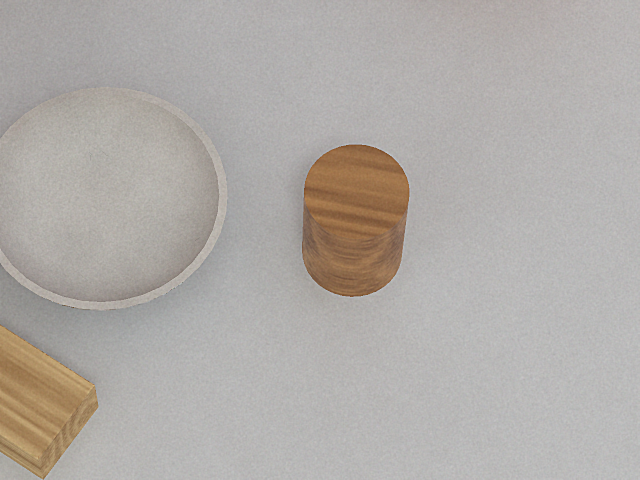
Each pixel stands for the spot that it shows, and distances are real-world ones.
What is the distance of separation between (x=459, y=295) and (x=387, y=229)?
2.23 inches

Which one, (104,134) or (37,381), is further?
(104,134)

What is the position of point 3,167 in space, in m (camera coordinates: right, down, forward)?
(-0.114, -0.026, 0.859)

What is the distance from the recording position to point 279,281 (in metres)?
0.861

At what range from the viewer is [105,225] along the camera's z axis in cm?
86.4

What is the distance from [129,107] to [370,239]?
0.113 meters

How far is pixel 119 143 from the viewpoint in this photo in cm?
87.6

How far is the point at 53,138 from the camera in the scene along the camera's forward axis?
87.1cm

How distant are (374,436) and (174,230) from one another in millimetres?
105

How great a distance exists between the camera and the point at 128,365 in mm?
846

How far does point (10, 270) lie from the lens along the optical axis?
2.744ft

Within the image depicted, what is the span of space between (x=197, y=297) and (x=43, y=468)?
8.6cm

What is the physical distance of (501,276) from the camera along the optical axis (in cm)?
86.4

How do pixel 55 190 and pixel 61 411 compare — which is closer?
pixel 61 411

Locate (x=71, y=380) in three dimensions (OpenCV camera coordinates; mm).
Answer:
(-85, 48, 819)

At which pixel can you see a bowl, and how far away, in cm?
(107, 198), 86.9 cm

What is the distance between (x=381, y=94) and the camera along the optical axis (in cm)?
89.4
